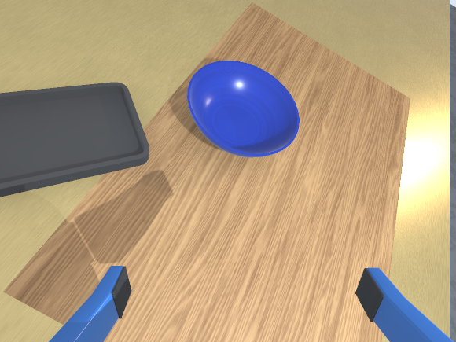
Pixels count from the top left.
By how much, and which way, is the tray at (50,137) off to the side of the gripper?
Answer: 20.4 cm left
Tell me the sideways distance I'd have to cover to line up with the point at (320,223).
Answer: 12.1 cm right
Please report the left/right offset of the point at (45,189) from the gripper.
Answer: 19.5 cm left
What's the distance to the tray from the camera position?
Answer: 28.9 cm
